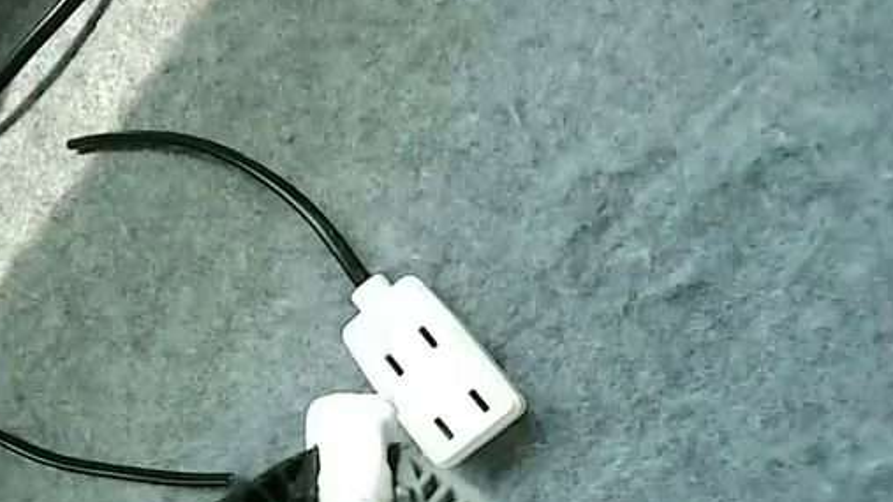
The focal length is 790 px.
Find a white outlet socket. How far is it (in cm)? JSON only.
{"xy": [430, 372], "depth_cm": 21.1}
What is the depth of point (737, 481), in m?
0.208
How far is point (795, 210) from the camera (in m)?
0.201
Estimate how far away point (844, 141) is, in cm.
19.7
